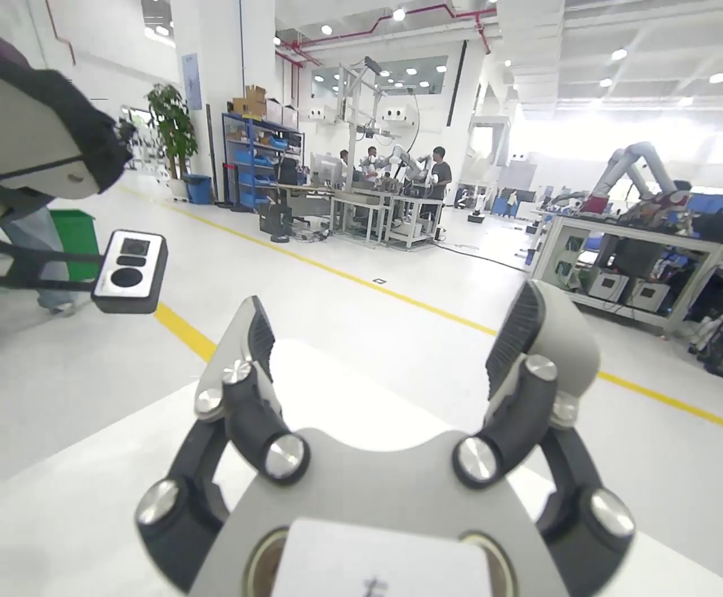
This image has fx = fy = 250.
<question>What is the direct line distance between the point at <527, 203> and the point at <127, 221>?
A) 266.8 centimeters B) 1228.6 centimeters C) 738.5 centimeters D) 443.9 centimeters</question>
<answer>C)</answer>
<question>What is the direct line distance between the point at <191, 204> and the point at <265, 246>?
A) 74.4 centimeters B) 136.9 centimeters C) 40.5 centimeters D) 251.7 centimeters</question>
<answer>D)</answer>
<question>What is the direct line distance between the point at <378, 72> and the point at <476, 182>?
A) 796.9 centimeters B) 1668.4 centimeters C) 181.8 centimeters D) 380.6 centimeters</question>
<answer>D)</answer>
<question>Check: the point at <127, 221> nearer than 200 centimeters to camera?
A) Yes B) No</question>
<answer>B)</answer>
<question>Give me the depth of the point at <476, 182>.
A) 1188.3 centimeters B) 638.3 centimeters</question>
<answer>B)</answer>
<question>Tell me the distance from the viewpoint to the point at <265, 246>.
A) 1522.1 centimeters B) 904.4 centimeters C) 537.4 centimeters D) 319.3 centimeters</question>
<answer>D)</answer>
